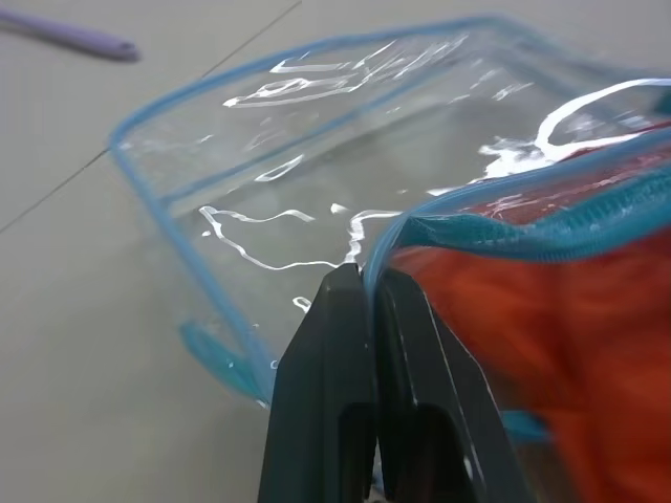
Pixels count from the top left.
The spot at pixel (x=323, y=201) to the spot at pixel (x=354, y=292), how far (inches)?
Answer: 4.9 inches.
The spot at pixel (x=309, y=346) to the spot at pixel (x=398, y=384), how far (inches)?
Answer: 0.6 inches.
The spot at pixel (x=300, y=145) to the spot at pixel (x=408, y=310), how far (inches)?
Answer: 6.2 inches.
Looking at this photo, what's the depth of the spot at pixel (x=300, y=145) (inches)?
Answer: 8.3 inches.
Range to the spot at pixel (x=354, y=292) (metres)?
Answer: 0.074 metres.
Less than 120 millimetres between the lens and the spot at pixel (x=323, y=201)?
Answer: No.
